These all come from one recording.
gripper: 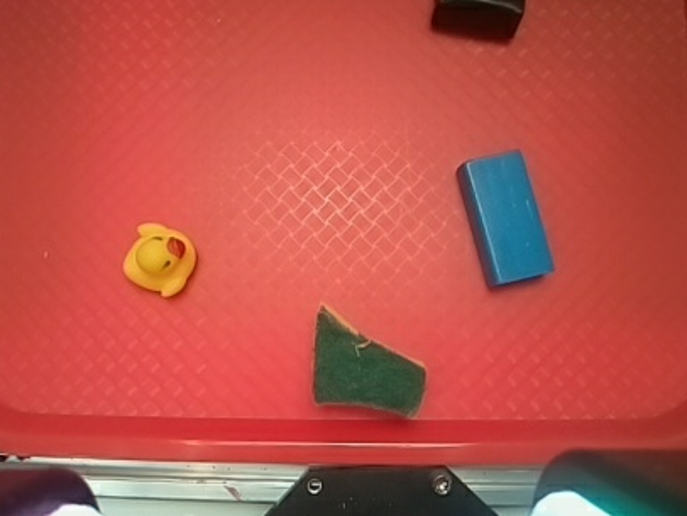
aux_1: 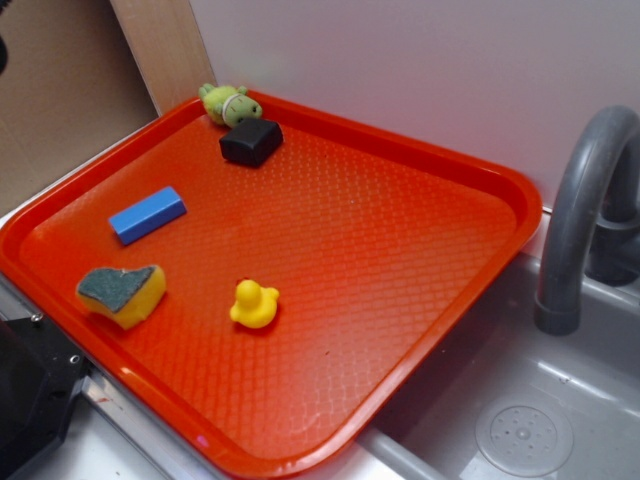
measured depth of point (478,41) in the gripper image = 29.2cm
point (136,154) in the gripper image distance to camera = 27.9cm
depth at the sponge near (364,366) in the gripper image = 24.0cm
